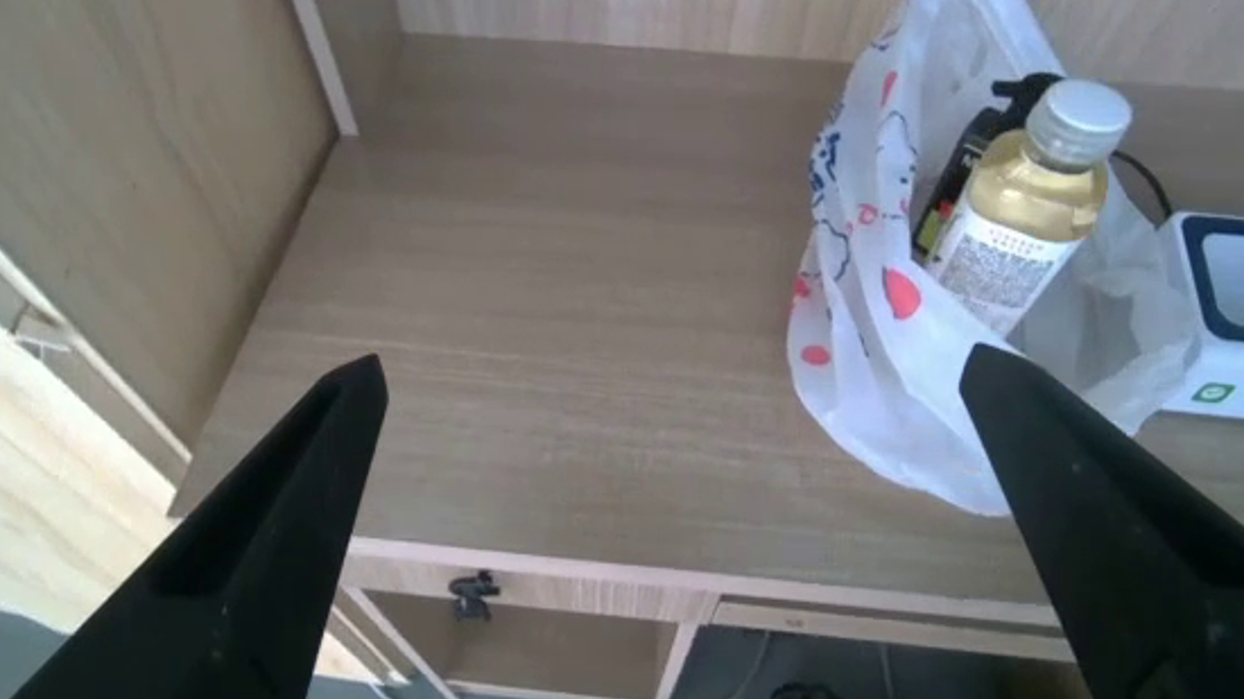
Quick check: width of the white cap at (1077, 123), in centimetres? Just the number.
4
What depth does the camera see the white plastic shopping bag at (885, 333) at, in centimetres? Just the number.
39
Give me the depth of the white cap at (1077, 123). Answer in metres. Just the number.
0.33
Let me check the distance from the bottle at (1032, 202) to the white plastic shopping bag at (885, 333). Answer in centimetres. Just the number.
9
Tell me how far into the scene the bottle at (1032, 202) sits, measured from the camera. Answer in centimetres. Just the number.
35
